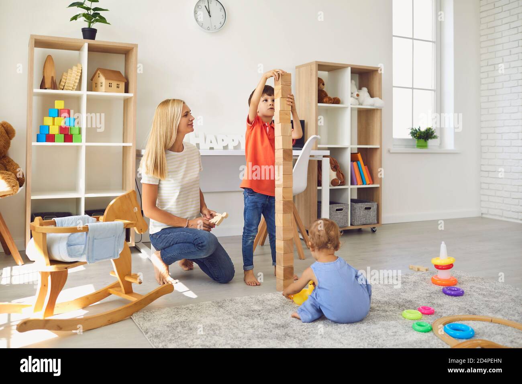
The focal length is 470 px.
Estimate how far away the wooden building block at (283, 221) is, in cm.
221.1
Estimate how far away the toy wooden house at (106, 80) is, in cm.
316.6
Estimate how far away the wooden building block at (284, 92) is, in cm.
216.8
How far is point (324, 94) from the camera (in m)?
3.984
